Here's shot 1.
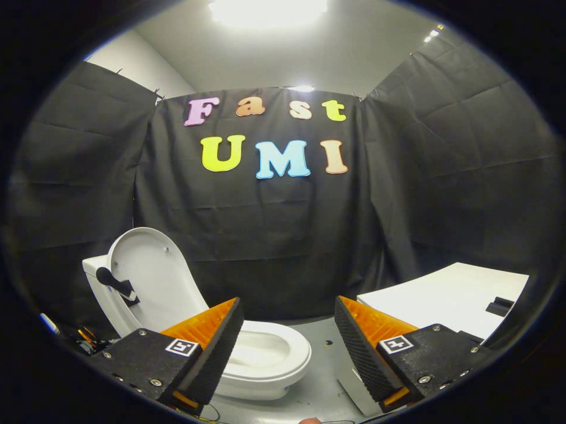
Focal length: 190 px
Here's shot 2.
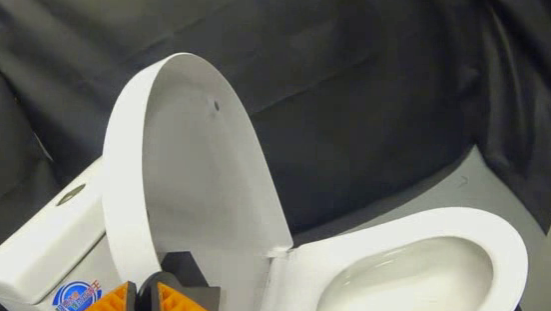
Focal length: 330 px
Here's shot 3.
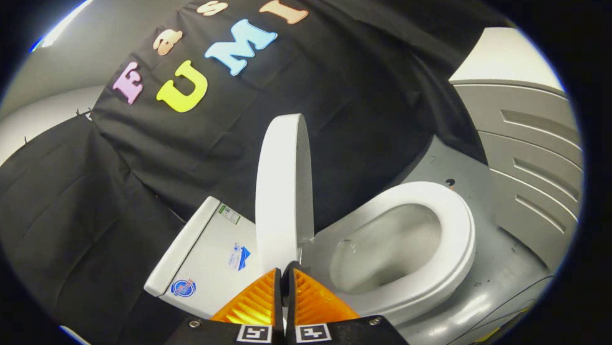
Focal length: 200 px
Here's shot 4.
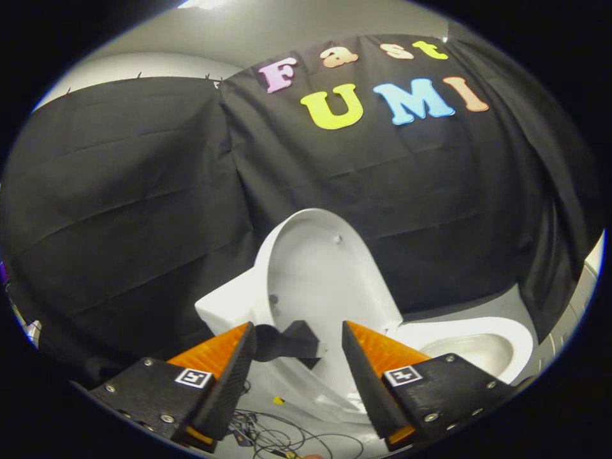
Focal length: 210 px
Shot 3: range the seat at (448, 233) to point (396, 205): 17.0 cm
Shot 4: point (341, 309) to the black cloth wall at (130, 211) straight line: 86.8 cm
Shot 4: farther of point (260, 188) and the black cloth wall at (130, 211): point (260, 188)
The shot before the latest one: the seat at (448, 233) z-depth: 26.4 cm
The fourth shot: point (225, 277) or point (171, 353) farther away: point (225, 277)
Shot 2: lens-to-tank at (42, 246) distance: 23.4 cm
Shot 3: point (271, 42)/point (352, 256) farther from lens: point (271, 42)
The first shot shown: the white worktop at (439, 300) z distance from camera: 28.1 cm
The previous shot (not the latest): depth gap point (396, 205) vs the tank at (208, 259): 7.5 cm
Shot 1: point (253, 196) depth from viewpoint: 120.7 cm
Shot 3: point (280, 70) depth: 95.0 cm
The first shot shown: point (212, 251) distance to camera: 112.9 cm
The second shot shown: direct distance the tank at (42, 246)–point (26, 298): 6.1 cm
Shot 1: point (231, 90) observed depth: 126.6 cm
